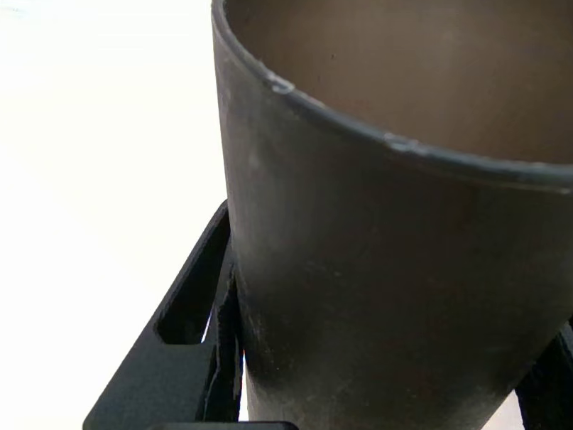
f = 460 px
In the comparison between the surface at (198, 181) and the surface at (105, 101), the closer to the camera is the surface at (198, 181).
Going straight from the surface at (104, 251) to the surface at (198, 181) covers 89mm.
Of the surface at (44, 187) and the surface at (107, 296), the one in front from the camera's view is the surface at (107, 296).
